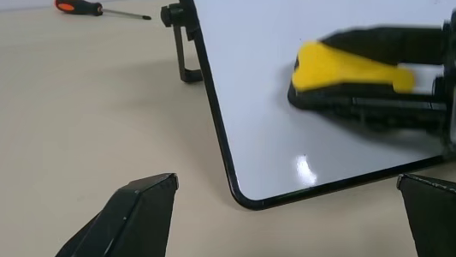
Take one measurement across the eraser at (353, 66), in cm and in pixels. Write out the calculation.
Actual size ≈ 6.1 cm
Edge pixels: (296, 66), (406, 67)
Apparent size = √((406 − 296)² + (67 − 66)²) = 110 px
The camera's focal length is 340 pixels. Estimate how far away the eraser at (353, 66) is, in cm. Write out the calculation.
Distance = focal length × actual size / apparent size = 340 × 6.1 / 110 = 18.9 cm
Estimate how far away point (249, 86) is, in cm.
19.5
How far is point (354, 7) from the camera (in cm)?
21.9
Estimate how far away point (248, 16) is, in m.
0.207
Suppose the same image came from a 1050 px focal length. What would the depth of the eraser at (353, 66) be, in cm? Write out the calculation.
Distance = focal length × actual size / apparent size = 1050 × 6.1 / 110 = 58.2 cm
